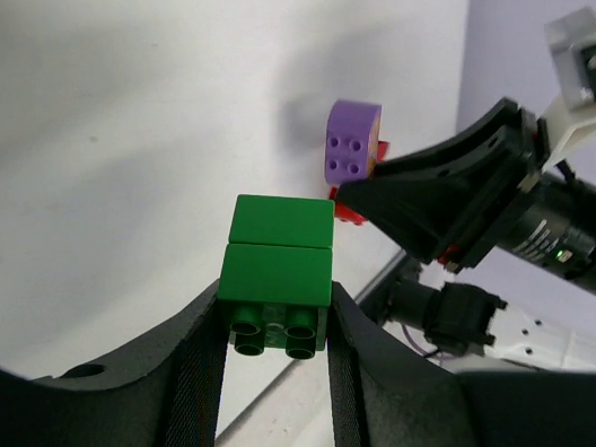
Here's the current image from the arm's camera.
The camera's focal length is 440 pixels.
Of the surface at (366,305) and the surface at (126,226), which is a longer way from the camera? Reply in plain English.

For the surface at (366,305) versus the surface at (126,226), the deeper object is the surface at (366,305).

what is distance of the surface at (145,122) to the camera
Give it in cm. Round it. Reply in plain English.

The z-distance from the camera to the surface at (145,122) is 25 centimetres.

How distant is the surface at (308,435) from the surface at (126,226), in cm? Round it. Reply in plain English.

In the real scene, the surface at (126,226) and the surface at (308,435) are separated by 41 centimetres, point to point.

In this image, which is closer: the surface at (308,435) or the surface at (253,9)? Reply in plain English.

Between the surface at (253,9) and the surface at (308,435), the nearer to the camera turns out to be the surface at (253,9).

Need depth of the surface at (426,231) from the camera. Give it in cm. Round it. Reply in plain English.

Measured from the camera, the surface at (426,231) is 30 centimetres away.

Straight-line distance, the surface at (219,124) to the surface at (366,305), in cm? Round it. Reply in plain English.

A string stretched from the surface at (219,124) to the surface at (366,305) would measure 35 centimetres.

